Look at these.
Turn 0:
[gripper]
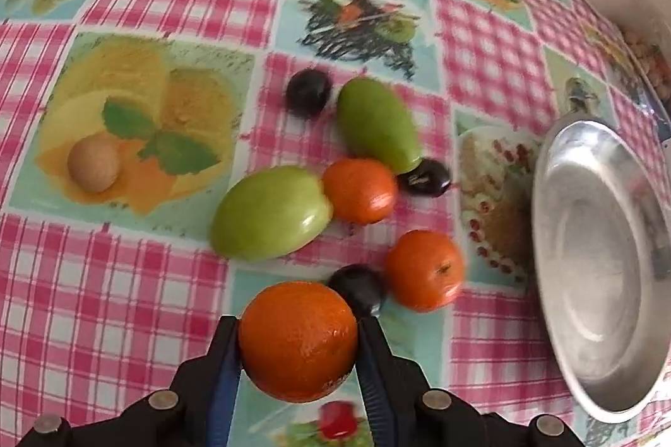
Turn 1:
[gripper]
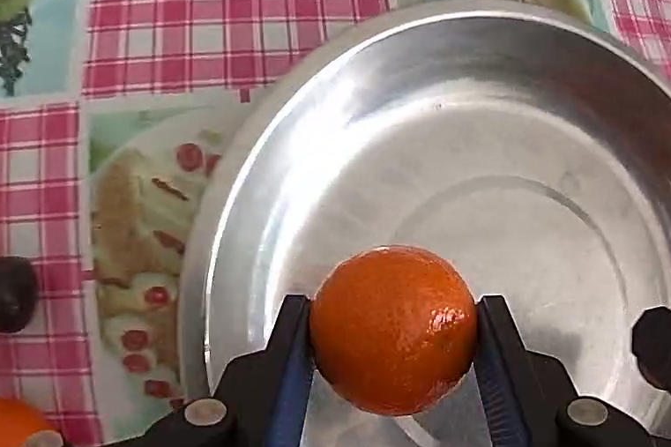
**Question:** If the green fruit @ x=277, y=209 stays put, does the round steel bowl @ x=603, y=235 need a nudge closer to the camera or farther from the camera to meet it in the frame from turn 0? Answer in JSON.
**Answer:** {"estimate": "closer"}

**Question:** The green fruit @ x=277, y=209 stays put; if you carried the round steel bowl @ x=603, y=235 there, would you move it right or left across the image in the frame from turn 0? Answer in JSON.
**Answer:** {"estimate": "left"}

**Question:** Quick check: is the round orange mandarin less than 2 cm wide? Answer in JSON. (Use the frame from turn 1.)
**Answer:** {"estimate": false}

